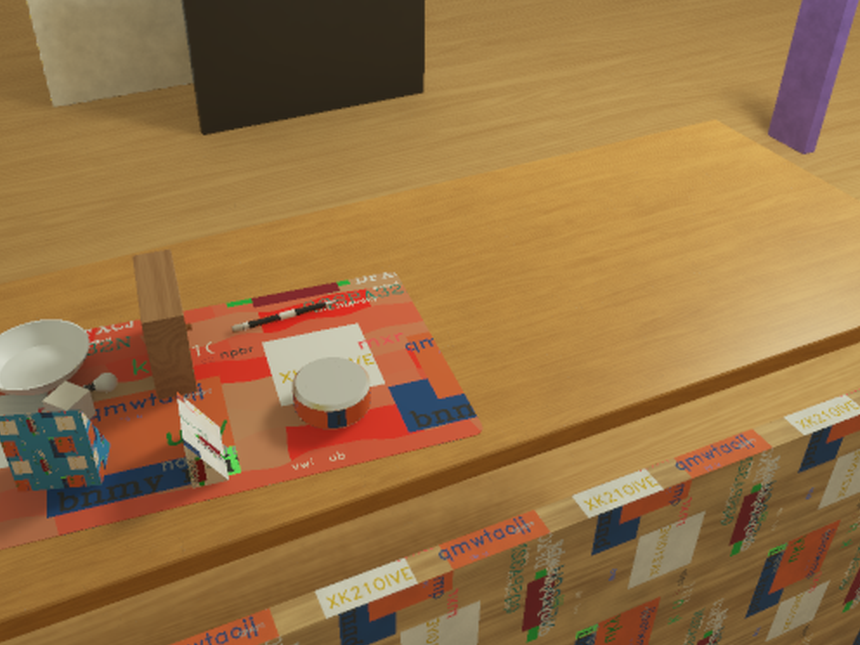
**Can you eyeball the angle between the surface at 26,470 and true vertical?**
0°

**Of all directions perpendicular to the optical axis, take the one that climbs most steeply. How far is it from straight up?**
38°

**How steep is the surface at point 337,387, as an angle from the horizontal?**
0°

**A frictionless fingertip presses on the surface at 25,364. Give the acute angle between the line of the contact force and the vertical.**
0°

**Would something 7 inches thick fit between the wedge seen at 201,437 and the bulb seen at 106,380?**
nope

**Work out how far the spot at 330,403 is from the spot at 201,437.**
5 inches

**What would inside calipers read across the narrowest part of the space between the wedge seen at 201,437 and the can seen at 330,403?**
3 inches

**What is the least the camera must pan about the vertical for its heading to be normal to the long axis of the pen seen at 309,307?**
26°

